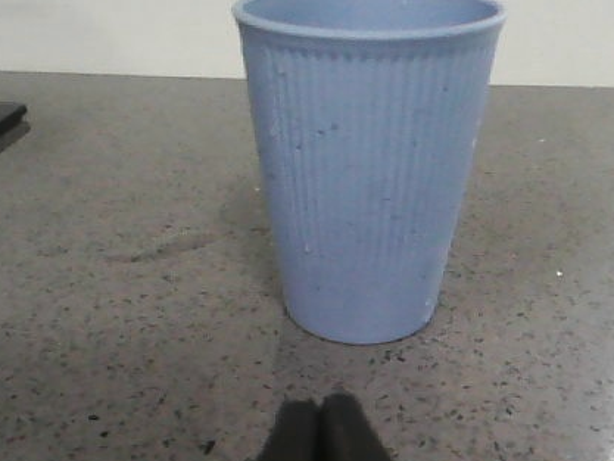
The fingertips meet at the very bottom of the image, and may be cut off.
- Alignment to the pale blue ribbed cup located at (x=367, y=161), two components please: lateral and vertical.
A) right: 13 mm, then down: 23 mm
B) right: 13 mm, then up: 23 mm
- B) right: 13 mm, then up: 23 mm
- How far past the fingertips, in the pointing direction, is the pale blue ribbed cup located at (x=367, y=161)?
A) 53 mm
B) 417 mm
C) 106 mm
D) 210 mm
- C) 106 mm
